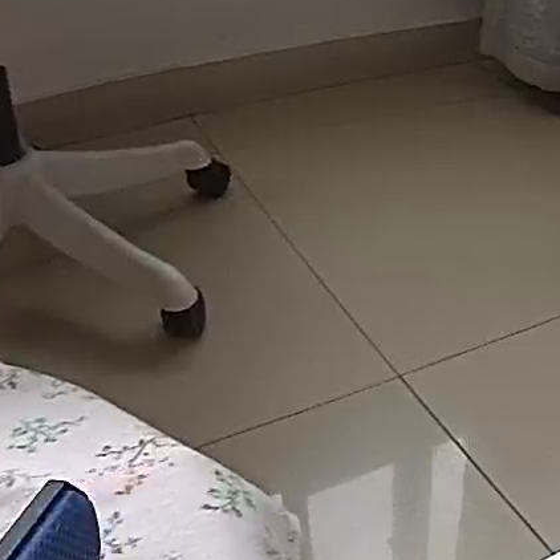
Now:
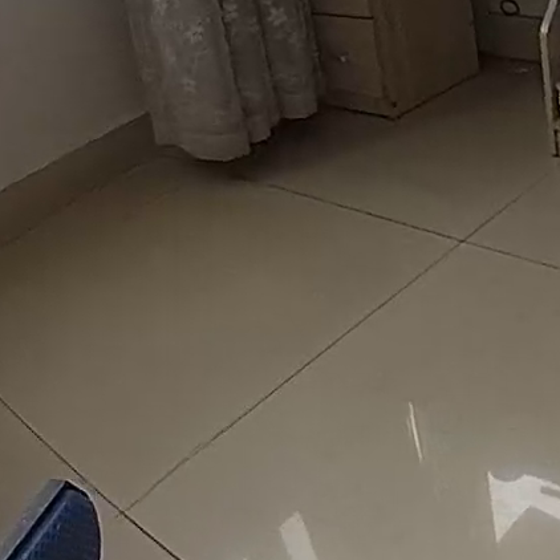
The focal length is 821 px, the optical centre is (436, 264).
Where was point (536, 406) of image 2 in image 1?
out of view
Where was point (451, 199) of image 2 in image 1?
out of view
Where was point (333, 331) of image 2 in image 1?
out of view
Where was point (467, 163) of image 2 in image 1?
out of view
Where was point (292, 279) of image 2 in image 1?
out of view
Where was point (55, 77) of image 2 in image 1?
out of view
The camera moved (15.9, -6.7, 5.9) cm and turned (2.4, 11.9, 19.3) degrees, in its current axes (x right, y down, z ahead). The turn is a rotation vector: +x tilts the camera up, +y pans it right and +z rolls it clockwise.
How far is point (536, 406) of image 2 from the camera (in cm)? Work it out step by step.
In image 1: out of view, so can't triangulate
Depth by eye ≈ 84.6 cm
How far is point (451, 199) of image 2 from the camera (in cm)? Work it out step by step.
In image 1: out of view, so can't triangulate
Depth by eye ≈ 124.8 cm
